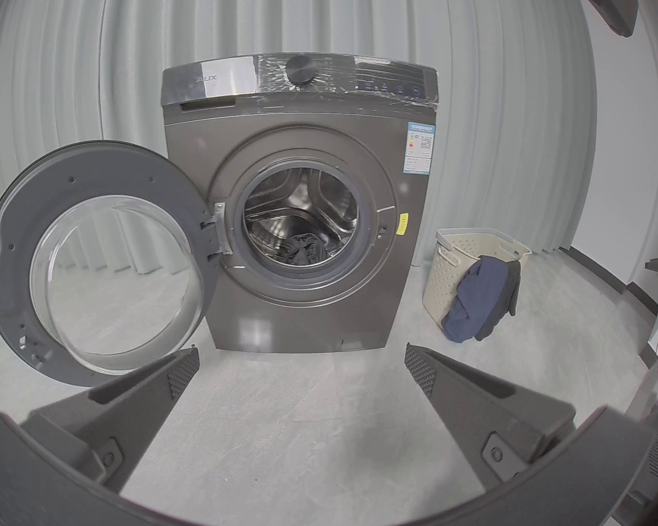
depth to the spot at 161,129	67 centimeters
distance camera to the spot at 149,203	28 centimeters
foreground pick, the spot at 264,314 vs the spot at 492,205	The spot at 264,314
